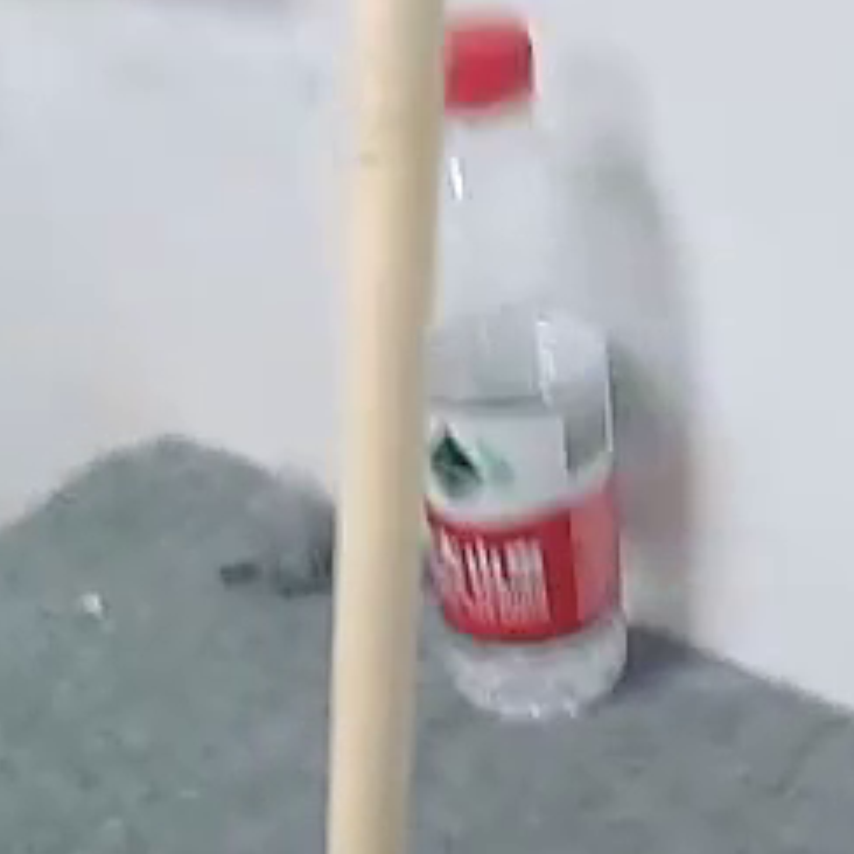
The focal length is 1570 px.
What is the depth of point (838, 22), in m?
0.444
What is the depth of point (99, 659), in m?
0.662
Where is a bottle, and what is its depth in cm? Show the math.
Pixel: (526, 547)
Opposite edges: (491, 17), (535, 716)
Span in pixels = √((535 - 491)² + (716 - 17)²) = 700 px
Actual span ≈ 23.8 cm
Depth = focal length · actual span / span in pixels = 1570 · 23.8 / 700 = 53.4 cm
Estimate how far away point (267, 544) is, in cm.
70.8
